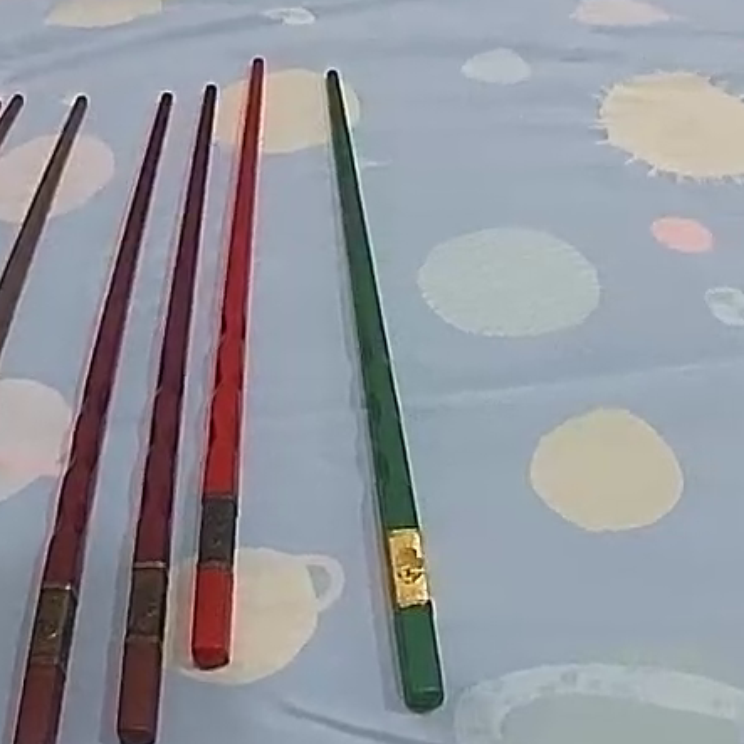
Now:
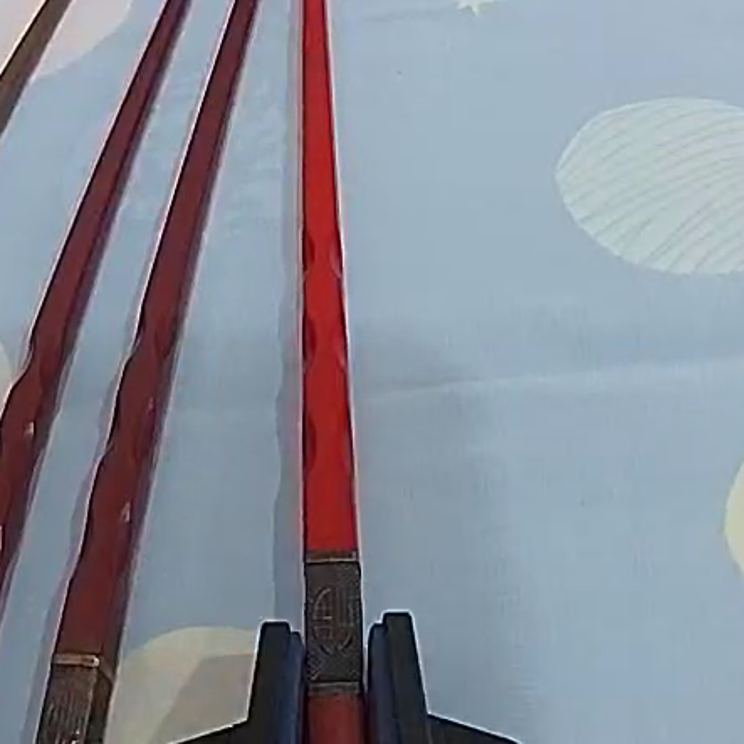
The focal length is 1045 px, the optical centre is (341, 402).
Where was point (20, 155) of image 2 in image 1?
[52, 270]
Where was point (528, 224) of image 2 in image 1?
[402, 310]
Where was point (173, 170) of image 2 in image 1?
[166, 280]
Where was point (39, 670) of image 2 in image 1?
[122, 574]
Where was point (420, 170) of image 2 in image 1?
[330, 279]
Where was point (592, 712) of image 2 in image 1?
[458, 577]
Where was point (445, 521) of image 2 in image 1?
[362, 480]
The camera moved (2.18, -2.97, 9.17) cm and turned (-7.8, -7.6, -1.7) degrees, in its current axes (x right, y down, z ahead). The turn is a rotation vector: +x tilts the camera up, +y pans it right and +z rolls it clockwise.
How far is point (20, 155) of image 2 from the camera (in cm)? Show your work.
Match in image 1: (52, 270)
Lens distortion: too large to triangulate
Depth by eye ≈ 19.8 cm
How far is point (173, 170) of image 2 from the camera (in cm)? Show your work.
Match in image 1: (166, 280)
Lens distortion: small
Corrected for the turn = (166, 280) rotated by (7.8, 7.6, 1.7) degrees = (310, 132)
Disparity in x = 310 − 173 = 137 px
Pixels from centre = 310 − 341 = -31 px
Depth = (focal length × move right − pixels from centre × move ahead) / disparity = (1045 × 2.18 − (-31) × 9.17) / 137 = (2278.1 − (-284.27)) / 137 = 2562.37 / 137 = 18.7 cm
